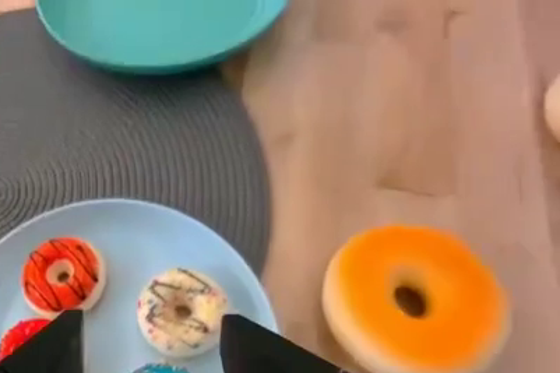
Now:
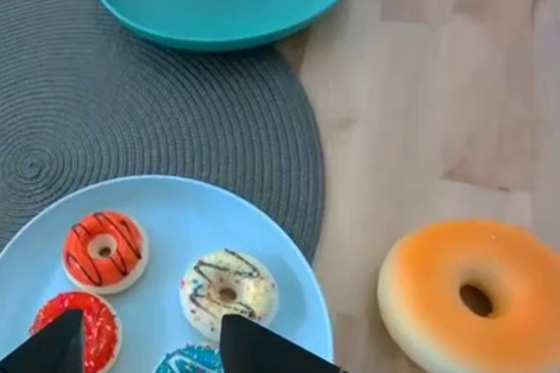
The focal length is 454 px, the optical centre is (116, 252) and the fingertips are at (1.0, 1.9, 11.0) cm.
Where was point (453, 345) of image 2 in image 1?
[391, 346]
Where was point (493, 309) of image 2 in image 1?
[425, 309]
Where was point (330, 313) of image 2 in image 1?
[279, 323]
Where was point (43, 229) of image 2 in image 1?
[2, 258]
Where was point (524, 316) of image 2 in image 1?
[453, 314]
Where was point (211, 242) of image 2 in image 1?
[164, 262]
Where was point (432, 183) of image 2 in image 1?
[366, 192]
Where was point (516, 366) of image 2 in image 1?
[447, 362]
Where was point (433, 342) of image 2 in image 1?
[374, 344]
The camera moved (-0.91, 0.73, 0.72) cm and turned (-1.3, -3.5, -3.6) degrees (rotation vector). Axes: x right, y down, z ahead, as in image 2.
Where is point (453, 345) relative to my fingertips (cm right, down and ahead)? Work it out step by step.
Match in image 1: (391, 346)
Lens distortion: small
With the camera's turn undone = (391, 346) rotated by (1.3, 3.5, 3.6) degrees = (422, 357)
Parallax in x = 422 - 453 = -31 px
Pixels from centre = 422 - 116 = 306 px
Depth = (focal length * move right - pixels from centre * move ahead) / parallax = (454 * (-0.91) - 306 * 0.72) / (-31) = (-413.14 - 220.32) / (-31) = -633.46 / (-31) = 20.4 cm
Right of the camera ≈ 15.3 cm
Down from the camera ≈ 4.3 cm
From the fingertips = (right, down, depth) - fingertips = (15.3, 4.3, 20.4) - (1.0, 1.9, 11.0) = (14.3, 2.4, 9.4) cm
Between the fingers? no
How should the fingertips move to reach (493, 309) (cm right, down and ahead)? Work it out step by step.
Match in image 1: (425, 309)
Lens distortion: small
With the camera's turn undone = (425, 309) rotated by (1.3, 3.5, 3.6) degrees = (462, 322)
Parallax in x = 462 - 493 = -31 px
Pixels from centre = 462 - 116 = 346 px
Depth = (focal length * move right - pixels from centre * move ahead) / parallax = (454 * (-0.91) - 346 * 0.72) / (-31) = (-413.14 - 249.12) / (-31) = -662.26 / (-31) = 21.4 cm
Right of the camera ≈ 18.0 cm
Down from the camera ≈ 2.7 cm
From the fingertips = (right, down, depth) - fingertips = (18.0, 2.7, 21.4) - (1.0, 1.9, 11.0) = (17.0, 0.8, 10.4) cm
Between the fingers? no
